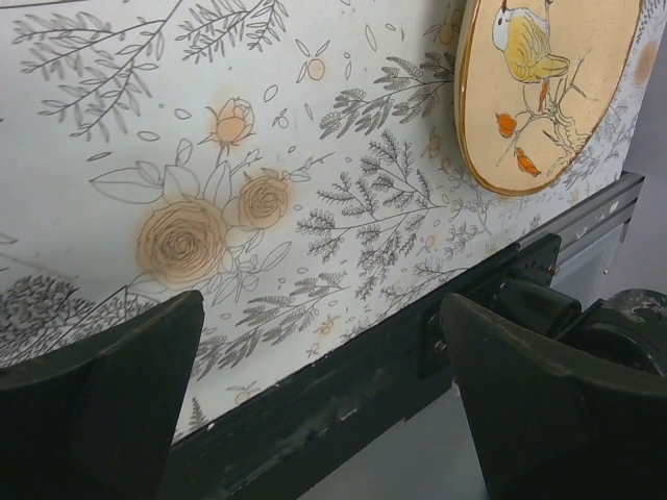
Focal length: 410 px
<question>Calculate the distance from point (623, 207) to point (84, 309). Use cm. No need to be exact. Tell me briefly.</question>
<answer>Straight line: 59cm.</answer>
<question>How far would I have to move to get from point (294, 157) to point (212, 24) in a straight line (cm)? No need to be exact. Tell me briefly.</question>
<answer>roughly 7cm</answer>
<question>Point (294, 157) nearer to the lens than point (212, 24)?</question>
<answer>No.</answer>
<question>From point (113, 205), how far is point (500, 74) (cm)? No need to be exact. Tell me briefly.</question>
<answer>Close to 23cm.</answer>
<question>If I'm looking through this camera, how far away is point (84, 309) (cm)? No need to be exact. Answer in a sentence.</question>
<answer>It's 16cm away.</answer>
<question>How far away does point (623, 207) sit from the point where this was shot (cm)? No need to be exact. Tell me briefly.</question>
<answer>About 50cm.</answer>
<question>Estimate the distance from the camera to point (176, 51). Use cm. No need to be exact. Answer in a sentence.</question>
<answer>Point (176, 51) sits about 15cm away.</answer>
